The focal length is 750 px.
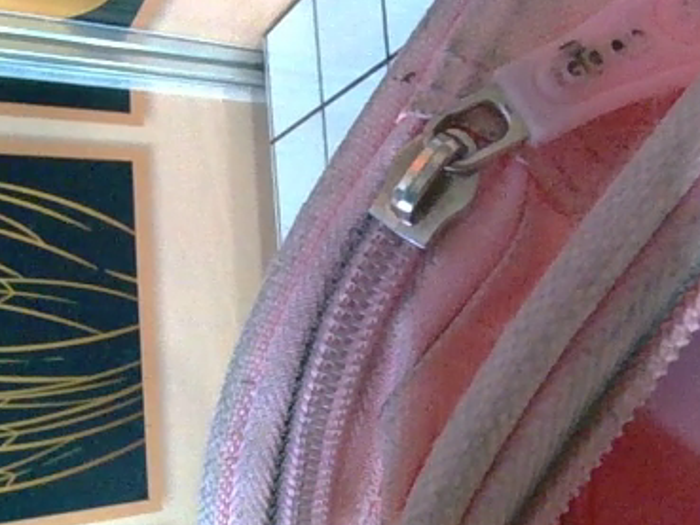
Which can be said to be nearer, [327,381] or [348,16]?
[327,381]

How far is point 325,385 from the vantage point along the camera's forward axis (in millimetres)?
90

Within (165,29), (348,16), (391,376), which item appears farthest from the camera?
(165,29)

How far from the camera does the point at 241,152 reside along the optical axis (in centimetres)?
75.0

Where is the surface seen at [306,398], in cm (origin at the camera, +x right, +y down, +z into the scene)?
(-0.5, 1.7, 9.0)

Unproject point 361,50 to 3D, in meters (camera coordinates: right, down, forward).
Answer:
(0.009, -0.151, 0.541)

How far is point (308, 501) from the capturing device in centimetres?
9.3

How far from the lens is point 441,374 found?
0.087 metres

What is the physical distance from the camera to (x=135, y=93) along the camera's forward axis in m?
0.710

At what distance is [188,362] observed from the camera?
2.288ft

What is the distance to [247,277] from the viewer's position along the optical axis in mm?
733

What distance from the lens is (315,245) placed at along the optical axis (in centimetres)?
8.9

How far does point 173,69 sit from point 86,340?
0.260 meters

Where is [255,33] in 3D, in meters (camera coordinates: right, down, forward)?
(-0.086, -0.209, 0.697)

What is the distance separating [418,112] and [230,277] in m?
0.650

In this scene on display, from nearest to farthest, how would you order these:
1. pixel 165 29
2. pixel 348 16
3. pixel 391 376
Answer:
pixel 391 376, pixel 348 16, pixel 165 29

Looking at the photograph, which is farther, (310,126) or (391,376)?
(310,126)

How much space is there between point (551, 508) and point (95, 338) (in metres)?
0.653

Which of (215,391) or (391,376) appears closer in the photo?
(391,376)

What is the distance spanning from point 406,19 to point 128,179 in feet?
1.070

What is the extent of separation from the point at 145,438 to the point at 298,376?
625 mm

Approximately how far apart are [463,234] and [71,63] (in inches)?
25.85

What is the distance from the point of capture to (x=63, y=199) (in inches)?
26.27
